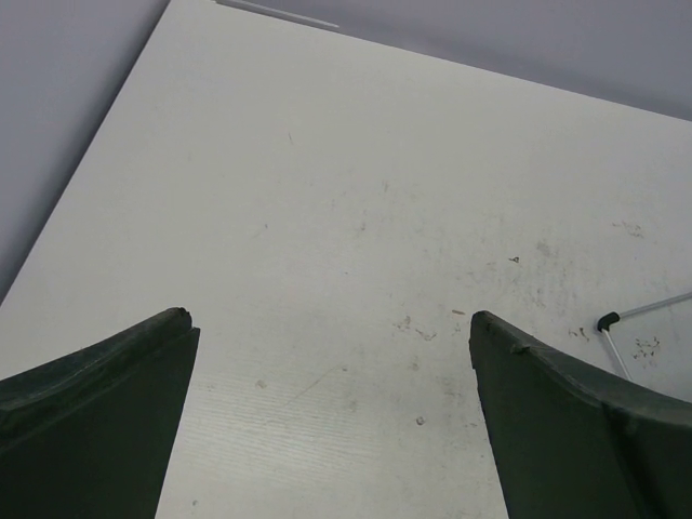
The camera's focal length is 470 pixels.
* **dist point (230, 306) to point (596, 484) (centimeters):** 37.0
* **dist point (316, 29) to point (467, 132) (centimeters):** 23.6
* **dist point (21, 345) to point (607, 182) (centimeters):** 62.0
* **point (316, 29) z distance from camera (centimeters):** 60.0
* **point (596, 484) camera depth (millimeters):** 73
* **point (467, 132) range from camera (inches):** 21.8
